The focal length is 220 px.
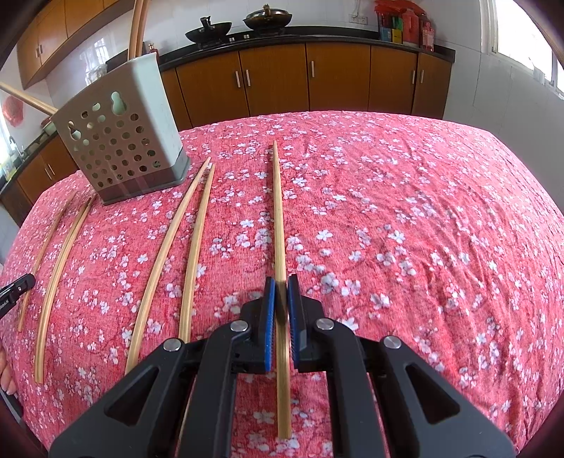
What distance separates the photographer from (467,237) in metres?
0.135

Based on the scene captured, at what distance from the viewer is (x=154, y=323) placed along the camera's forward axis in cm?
11.8

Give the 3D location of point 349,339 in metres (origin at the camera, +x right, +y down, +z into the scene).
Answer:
(0.025, 0.040, 0.068)

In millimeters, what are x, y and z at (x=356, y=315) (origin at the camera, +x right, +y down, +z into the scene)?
(43, 50, 114)

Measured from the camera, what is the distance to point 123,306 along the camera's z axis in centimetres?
12.5

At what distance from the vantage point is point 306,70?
1029 millimetres

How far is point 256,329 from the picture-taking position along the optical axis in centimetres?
8.0

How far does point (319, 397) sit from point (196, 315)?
87 mm

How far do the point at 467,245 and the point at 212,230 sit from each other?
21.2cm

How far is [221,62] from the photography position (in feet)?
3.037

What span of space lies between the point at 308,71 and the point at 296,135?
3.706ft

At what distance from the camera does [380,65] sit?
3.246ft

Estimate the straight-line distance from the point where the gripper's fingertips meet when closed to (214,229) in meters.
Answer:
0.075

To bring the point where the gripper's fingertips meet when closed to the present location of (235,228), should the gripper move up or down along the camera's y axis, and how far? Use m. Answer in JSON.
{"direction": "up", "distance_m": 0.037}

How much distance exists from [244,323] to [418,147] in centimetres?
29.1

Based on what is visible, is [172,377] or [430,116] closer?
[172,377]

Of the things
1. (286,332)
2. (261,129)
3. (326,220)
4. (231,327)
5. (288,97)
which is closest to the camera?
(231,327)

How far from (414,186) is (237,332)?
0.198 m

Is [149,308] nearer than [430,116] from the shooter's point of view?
Yes

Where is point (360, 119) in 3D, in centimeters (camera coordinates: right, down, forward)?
(12.2, -16.8, 28.9)

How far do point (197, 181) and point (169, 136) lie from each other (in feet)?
0.193

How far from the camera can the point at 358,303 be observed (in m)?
0.118

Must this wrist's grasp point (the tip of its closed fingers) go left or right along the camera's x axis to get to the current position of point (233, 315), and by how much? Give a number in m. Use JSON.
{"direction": "left", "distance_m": 0.030}

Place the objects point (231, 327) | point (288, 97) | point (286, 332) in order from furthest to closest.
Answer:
1. point (288, 97)
2. point (286, 332)
3. point (231, 327)

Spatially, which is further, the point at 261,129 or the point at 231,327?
the point at 261,129

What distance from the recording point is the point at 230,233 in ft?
0.534

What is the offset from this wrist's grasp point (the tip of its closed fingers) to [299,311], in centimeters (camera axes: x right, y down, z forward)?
(0.6, -0.2, -4.2)
